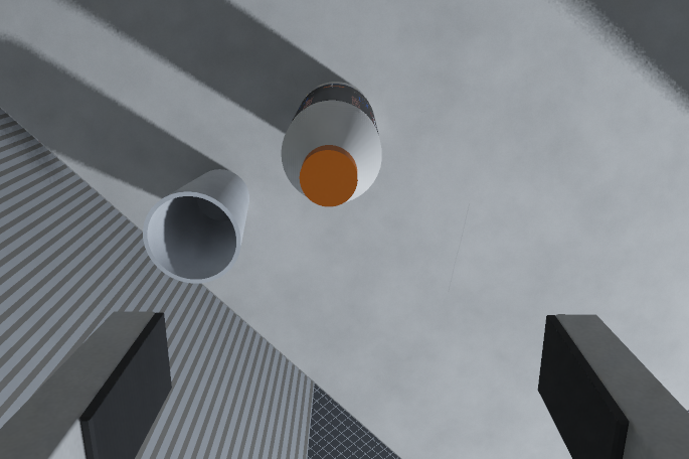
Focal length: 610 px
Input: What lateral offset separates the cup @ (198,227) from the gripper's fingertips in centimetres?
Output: 12.5 left
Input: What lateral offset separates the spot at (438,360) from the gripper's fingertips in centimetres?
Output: 7.4 right
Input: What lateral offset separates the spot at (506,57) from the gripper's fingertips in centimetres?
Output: 11.5 right
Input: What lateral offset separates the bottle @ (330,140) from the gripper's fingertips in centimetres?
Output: 1.4 left
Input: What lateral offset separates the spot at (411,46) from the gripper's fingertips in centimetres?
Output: 4.2 right
